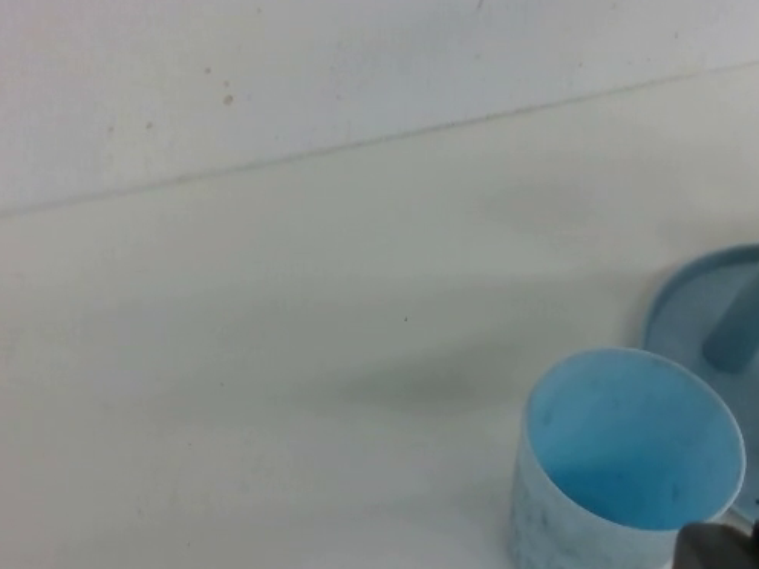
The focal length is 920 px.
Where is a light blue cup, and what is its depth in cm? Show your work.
Pixel: (625, 468)
Opposite edges: (510, 552), (703, 383)
Size in pixels = √((703 - 510)² + (552 - 383)²) = 257 px
True size ≈ 10.8 cm
Depth = focal length · true size / size in pixels = 920 · 10.8 / 257 = 38.7 cm
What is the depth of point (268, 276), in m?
0.510
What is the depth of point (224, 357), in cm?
47.1
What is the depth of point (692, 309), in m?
0.502
